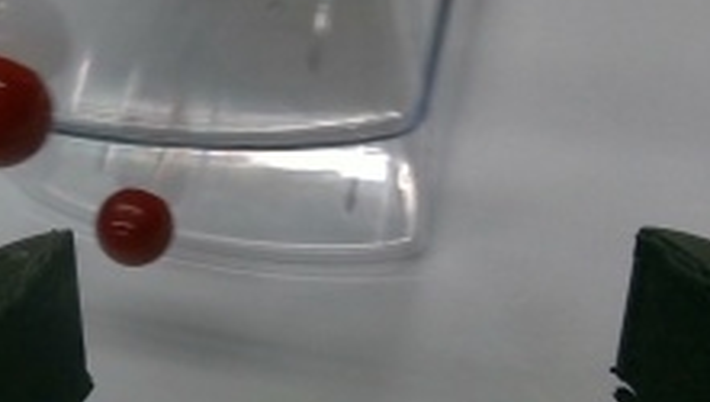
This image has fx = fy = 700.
i need the depth for the spot at (322, 159)
(a) 0.197 metres
(b) 0.400 metres
-> a
Which is nearer in depth, the spot at (422, 20) or the spot at (628, 188)?
(a) the spot at (628, 188)
(b) the spot at (422, 20)
-> a
0.09 metres: is the spot at (409, 323) farther than that from the camera?
(a) Yes
(b) No
-> a
How far away from the viewer does the spot at (399, 168) sit?
(a) 0.101 metres
(b) 0.193 metres
-> b
Along the viewing direction, how far away is the spot at (403, 33)?
(a) 0.465 metres
(b) 0.960 metres
(c) 0.225 metres
-> c
Checking: how far is the spot at (682, 107) from my camera right now?
(a) 0.301 metres
(b) 0.196 metres
-> b
